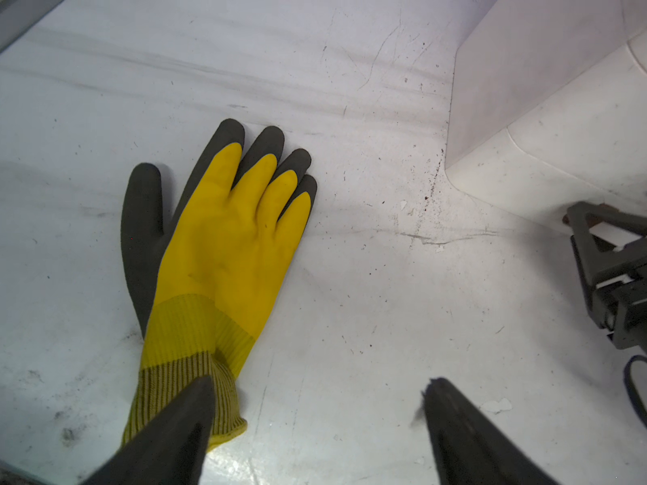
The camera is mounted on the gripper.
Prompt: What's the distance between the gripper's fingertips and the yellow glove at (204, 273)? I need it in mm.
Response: 126

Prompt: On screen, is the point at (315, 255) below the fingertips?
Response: no

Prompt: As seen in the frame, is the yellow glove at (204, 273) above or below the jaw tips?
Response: above

